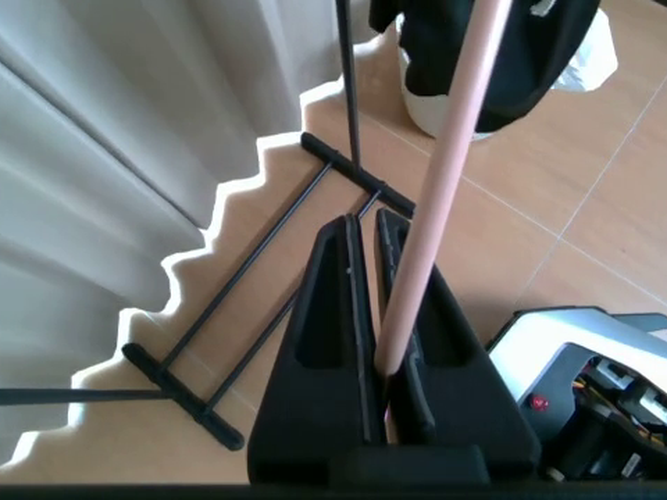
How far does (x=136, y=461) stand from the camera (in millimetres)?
1189

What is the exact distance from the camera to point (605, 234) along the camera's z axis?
3.888 ft

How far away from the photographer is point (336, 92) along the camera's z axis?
1.420 metres

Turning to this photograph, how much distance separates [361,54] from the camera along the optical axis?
4.798 ft

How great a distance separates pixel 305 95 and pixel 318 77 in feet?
0.239

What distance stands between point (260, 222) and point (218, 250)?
14.8 cm

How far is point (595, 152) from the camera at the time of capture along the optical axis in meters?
1.258

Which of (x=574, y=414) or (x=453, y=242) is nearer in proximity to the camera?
(x=574, y=414)

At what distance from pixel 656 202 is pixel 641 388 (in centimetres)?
58.5

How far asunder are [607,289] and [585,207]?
22.7 centimetres

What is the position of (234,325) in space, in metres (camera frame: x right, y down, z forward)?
(-0.285, 0.218, 1.295)

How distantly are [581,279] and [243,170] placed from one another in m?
0.957

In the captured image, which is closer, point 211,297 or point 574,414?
point 574,414

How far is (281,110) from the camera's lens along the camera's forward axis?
48.75 inches

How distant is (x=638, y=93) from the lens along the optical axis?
1.292 m

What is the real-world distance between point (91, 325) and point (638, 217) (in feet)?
4.663

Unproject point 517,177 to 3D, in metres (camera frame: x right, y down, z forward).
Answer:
(0.515, -0.204, 1.270)

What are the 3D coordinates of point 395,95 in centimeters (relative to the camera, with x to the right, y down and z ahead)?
(19.3, -48.5, 142.3)

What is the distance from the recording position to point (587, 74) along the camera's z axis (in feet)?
3.104

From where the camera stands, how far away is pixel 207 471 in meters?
1.158
